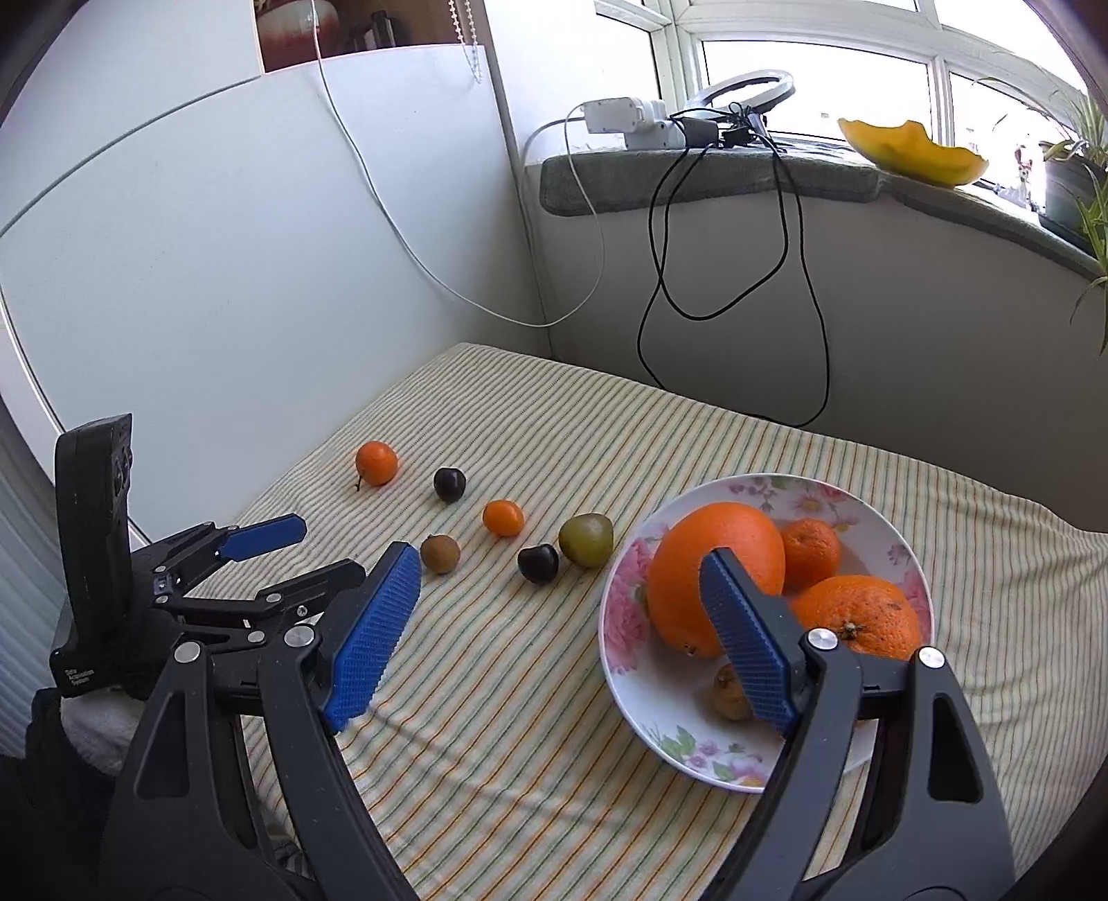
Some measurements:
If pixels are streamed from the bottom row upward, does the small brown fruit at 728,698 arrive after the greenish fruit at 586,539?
no
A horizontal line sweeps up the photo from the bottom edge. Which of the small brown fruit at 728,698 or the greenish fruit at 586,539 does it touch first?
the small brown fruit
